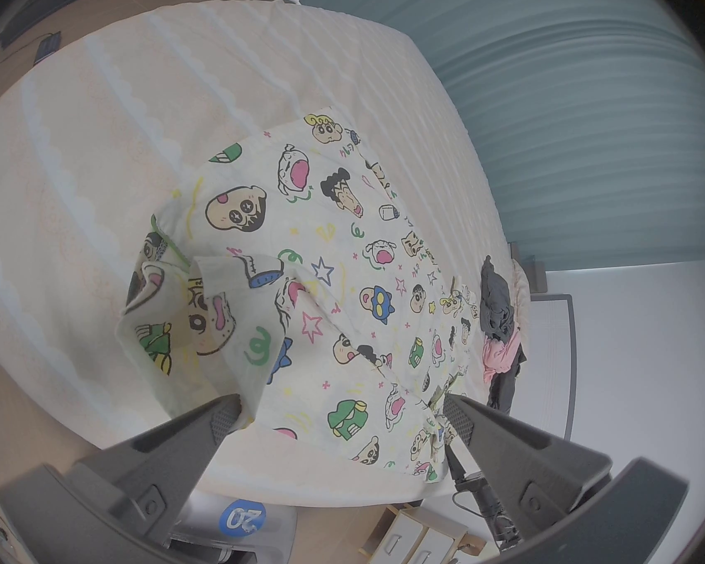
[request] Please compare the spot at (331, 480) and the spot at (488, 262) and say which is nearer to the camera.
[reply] The spot at (331, 480).
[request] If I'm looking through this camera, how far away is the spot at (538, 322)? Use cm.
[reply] 136.7 centimetres.
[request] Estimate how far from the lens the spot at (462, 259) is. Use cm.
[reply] 51.1 centimetres.
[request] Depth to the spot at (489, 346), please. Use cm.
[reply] 60.9 centimetres.
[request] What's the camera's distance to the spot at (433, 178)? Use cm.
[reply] 43.8 centimetres.
